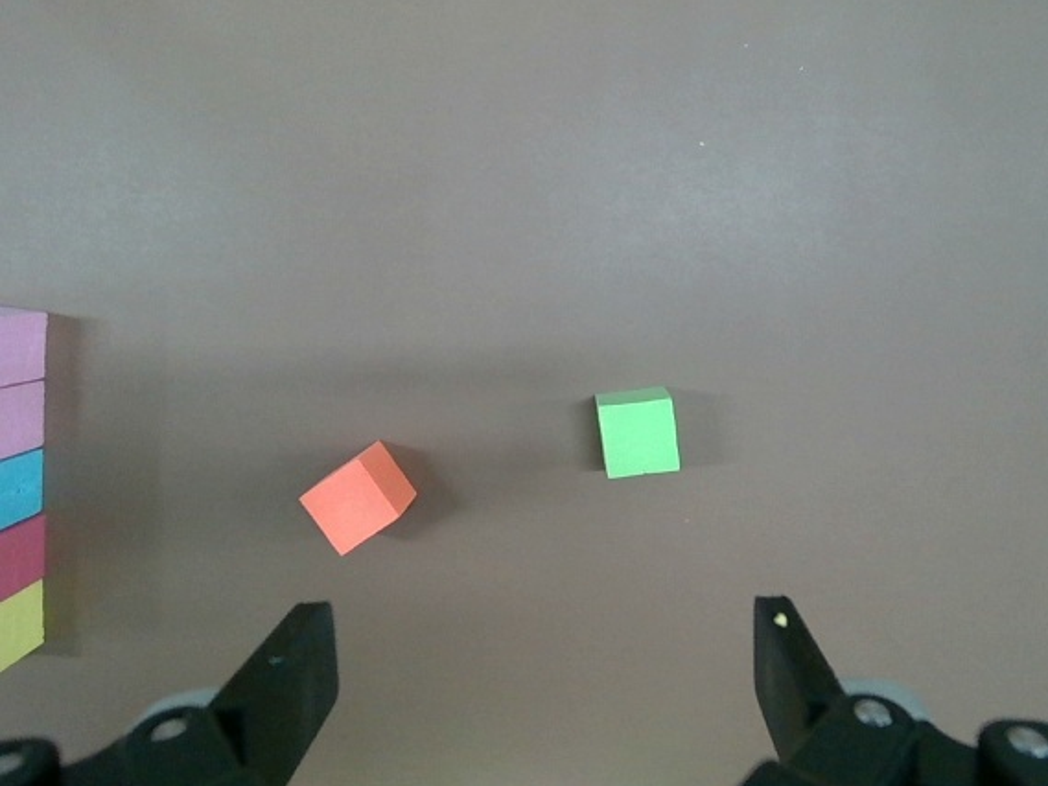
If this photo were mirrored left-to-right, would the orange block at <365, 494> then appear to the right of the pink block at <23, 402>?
no
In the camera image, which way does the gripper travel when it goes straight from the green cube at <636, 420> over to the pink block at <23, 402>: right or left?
left
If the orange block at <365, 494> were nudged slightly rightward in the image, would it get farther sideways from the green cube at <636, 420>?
no
